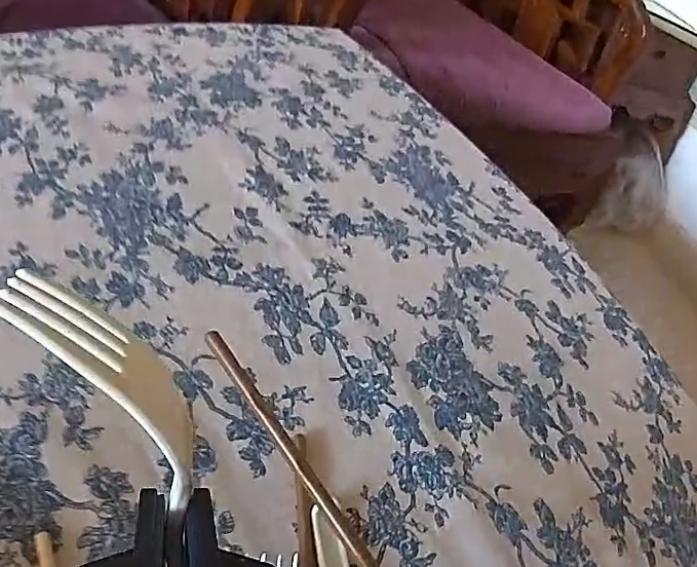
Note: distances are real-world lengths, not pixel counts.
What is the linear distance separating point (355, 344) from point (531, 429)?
10.8 cm

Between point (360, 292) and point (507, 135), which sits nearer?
point (360, 292)

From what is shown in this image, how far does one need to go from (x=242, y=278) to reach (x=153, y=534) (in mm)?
253

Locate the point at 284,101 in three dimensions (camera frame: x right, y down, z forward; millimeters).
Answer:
(-48, -153, 516)

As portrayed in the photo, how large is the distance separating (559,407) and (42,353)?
0.283 meters

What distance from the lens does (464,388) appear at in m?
0.336

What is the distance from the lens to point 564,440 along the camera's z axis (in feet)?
1.094

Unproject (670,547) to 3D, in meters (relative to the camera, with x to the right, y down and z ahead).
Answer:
(0.193, 0.137, 0.303)

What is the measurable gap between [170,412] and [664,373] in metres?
0.396

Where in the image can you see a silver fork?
[95, 352]

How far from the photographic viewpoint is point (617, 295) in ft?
4.645

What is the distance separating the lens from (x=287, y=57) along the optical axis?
0.590 meters

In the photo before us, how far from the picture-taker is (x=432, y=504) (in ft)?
0.909

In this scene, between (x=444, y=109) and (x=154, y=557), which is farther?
(x=444, y=109)

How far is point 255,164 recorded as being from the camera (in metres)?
0.430

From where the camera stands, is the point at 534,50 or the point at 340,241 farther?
the point at 534,50

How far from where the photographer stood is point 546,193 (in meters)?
1.192

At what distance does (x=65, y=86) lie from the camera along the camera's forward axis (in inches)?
17.64
